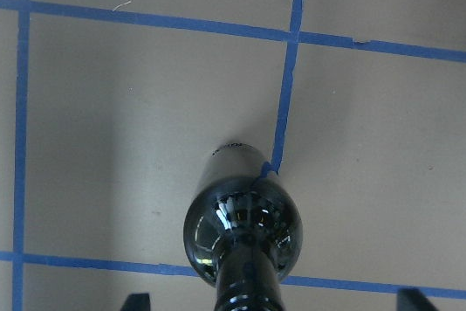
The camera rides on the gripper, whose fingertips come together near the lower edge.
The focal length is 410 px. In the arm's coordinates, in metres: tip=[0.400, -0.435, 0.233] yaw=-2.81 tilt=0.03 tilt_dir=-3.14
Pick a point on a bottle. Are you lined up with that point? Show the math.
Bottle: pixel (242, 231)
Where the gripper would land: (270, 296)
Offset right in the picture ≈ -0.010 m
Offset up in the picture ≈ 0.009 m
Picture right, in the arm's axes = (cos(yaw), sin(yaw)) = (cos(-2.81), sin(-2.81)) = (-0.946, -0.326)
Picture up, in the arm's axes = (-sin(yaw), cos(yaw)) = (0.326, -0.946)
Move = offset right × picture right + offset up × picture up = -0.010 × (-0.946, -0.326) + 0.009 × (0.326, -0.946) = (0.012, -0.005) m
New position = tip + move = (0.400, -0.435) + (0.012, -0.005) = (0.412, -0.440) m
Length of the move = √(0.012² + (-0.005)²) = 0.013 m
Lined up (within 0.02 m)? 0.013 < 0.02, so yes
